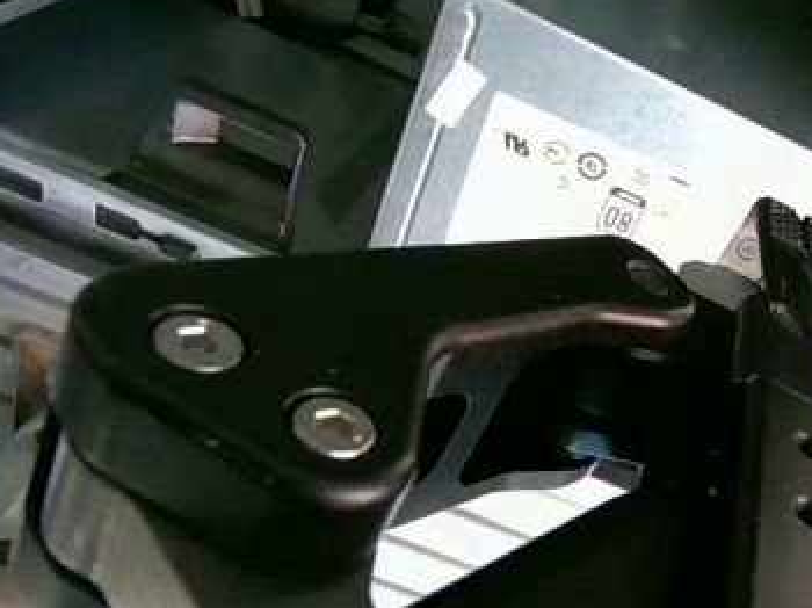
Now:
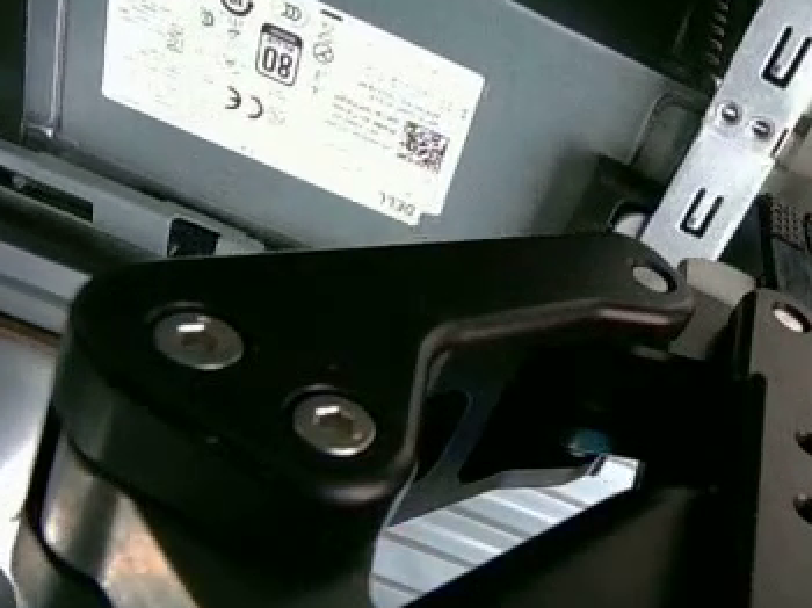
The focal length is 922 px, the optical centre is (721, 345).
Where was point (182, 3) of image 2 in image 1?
[540, 170]
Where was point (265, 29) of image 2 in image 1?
[613, 191]
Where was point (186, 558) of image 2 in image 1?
on the gripper
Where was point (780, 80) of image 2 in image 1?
out of view
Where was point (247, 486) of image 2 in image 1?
on the gripper
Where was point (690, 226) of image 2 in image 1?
out of view
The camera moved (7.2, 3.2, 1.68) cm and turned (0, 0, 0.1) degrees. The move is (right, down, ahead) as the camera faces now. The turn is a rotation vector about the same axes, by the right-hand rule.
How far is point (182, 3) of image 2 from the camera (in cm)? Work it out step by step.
Match in image 1: (540, 170)
Lens distortion: small
Without the rotation = (540, 170) rotated by (0, 0, -0.1) degrees = (540, 170)
Disparity in x = 540 - 182 = 358 px
Pixels from centre = 540 - 721 = -181 px
Depth = (focal length · move right - pixels from centre · move ahead) / disparity = (922 · 7.2 - (-181) · 1.68) / 358 = (6638.4 - (-304.08)) / 358 = 6942.48 / 358 = 19.4 cm
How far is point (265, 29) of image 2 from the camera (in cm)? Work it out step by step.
Match in image 1: (613, 191)
Lens distortion: small
Without the rotation = (613, 191) rotated by (0, 0, -0.1) degrees = (613, 191)
Disparity in x = 613 - 265 = 348 px
Pixels from centre = 613 - 721 = -108 px
Depth = (focal length · move right - pixels from centre · move ahead) / disparity = (922 · 7.2 - (-108) · 1.68) / 348 = (6638.4 - (-181.44)) / 348 = 6819.84 / 348 = 19.6 cm
